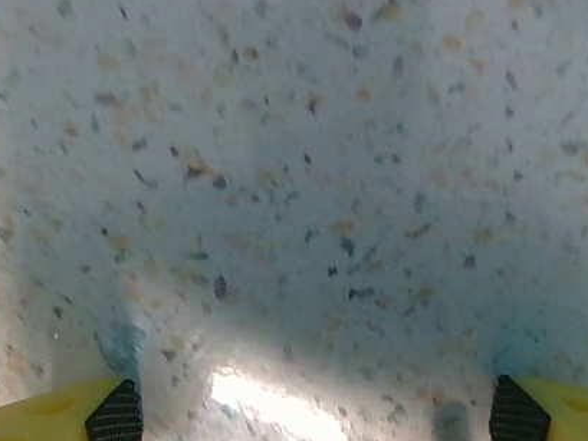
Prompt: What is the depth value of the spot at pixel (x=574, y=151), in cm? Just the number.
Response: 8.2

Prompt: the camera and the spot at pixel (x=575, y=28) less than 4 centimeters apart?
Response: No

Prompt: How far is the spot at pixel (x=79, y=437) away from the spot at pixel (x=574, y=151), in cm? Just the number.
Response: 7.9

